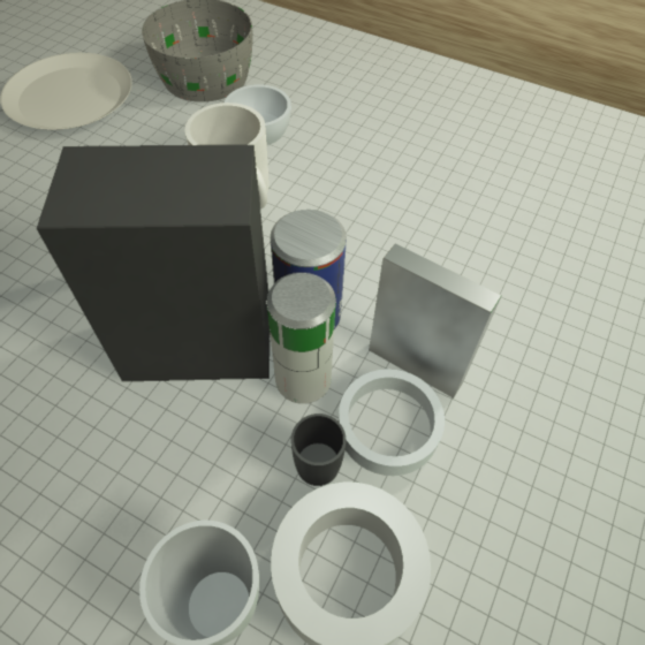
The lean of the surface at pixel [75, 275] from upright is 0 deg.
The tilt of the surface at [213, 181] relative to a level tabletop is 0 deg.
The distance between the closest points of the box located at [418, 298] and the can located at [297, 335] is 4.5 cm.
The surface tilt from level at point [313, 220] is 0 deg.
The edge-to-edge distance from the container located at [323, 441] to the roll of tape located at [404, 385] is 0.6 cm.
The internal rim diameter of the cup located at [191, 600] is 6.7 cm.
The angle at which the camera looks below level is 56 deg.
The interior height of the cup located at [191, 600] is 9.4 cm.
